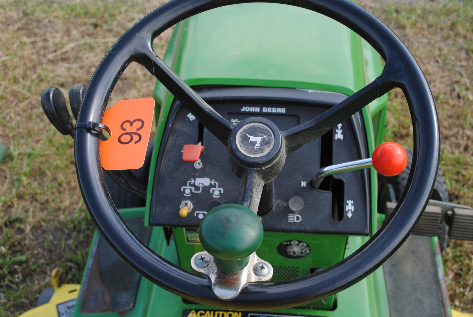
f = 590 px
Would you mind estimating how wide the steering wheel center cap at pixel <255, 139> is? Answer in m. My estimate is 0.037 m.
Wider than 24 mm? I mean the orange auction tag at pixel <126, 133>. yes
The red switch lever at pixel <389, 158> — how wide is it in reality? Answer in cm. It's about 3.6 cm across.
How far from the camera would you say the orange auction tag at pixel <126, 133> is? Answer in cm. The camera is 63.9 cm from the orange auction tag at pixel <126, 133>.
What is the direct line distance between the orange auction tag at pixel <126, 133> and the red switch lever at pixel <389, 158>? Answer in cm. Looks like 27.7 cm.
